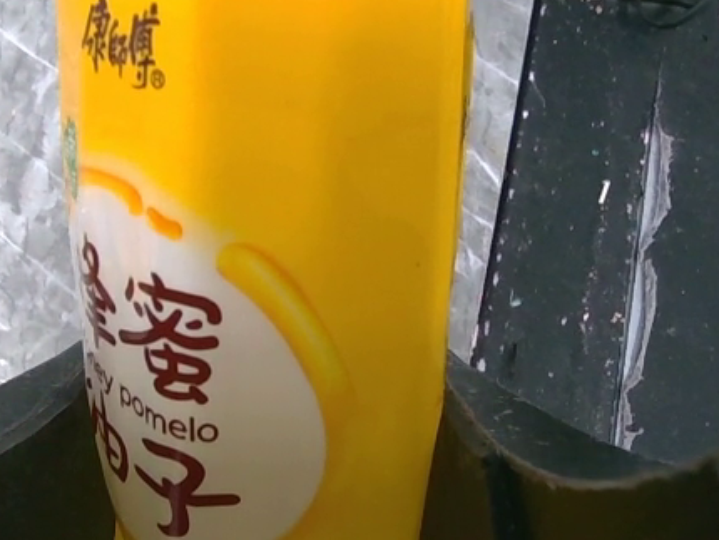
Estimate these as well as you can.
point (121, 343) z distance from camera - 7.2cm.
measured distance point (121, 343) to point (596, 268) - 26.6cm.
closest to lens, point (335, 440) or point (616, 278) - Point (335, 440).
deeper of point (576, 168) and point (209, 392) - Point (576, 168).
